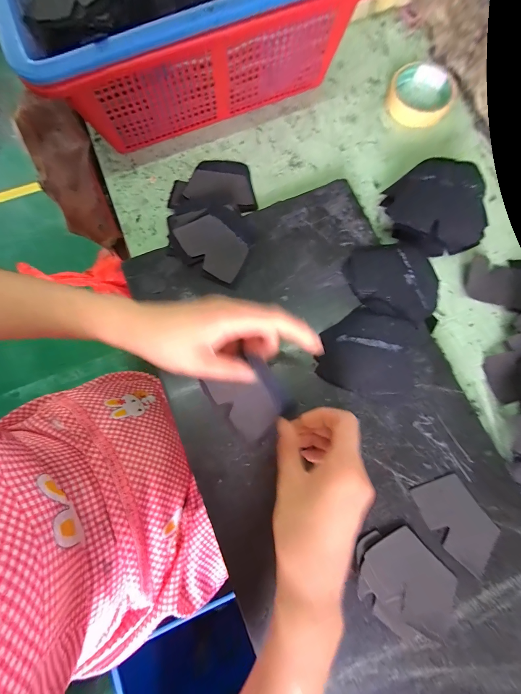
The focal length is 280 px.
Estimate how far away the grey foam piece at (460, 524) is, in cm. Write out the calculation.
Opposite edges: (413, 487), (483, 575)
Real span: about 11.1 cm
Span in the image = sqrt((483 - 413)^2 + (575 - 487)^2) = 112 px
Depth = focal length * real span / span in the image = 280 * 11.1 / 112 = 27.8 cm
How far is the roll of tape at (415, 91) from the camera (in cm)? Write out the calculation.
Opposite edges: (386, 94), (453, 94)
Real span: about 9.5 cm
Span in the image = 453 - 386 = 67 px
Depth = focal length * real span / span in the image = 280 * 9.5 / 67 = 39.7 cm
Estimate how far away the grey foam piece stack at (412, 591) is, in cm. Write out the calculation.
Opposite edges: (359, 540), (447, 631)
Real span: about 11.9 cm
Span in the image = sqrt((447 - 359)^2 + (631 - 540)^2) = 127 px
Depth = focal length * real span / span in the image = 280 * 11.9 / 127 = 26.2 cm
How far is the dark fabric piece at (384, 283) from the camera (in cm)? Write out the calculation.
Opposite edges: (347, 283), (439, 283)
Real span: about 10.4 cm
Span in the image = 439 - 347 = 92 px
Depth = focal length * real span / span in the image = 280 * 10.4 / 92 = 31.7 cm
